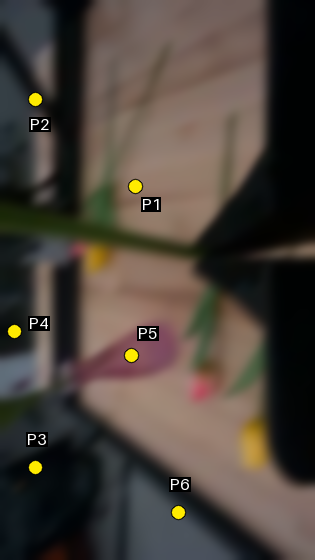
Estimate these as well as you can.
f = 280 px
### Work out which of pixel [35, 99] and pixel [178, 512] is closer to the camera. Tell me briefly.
Pixel [35, 99] is the nearer one.

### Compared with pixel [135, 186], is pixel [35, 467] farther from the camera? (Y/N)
Y

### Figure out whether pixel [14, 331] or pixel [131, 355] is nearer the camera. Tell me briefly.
Pixel [131, 355], by the look of it.

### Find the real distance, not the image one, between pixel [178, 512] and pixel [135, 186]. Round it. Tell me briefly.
roughly 181 cm

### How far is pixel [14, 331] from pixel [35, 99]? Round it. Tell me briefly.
It's about 266 cm.

